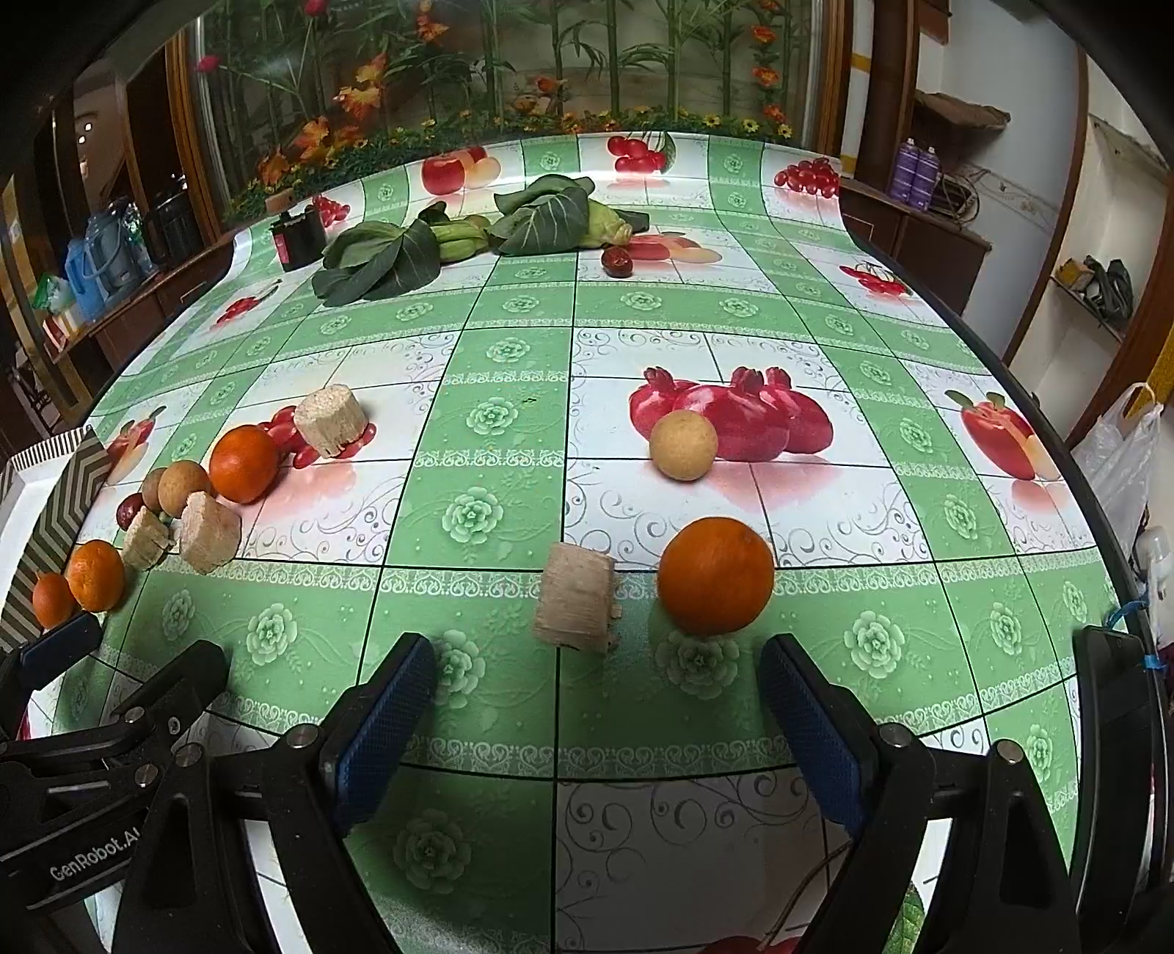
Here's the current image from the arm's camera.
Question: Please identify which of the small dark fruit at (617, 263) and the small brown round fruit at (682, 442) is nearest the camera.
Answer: The small brown round fruit.

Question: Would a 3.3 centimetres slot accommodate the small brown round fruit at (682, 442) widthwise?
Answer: Yep.

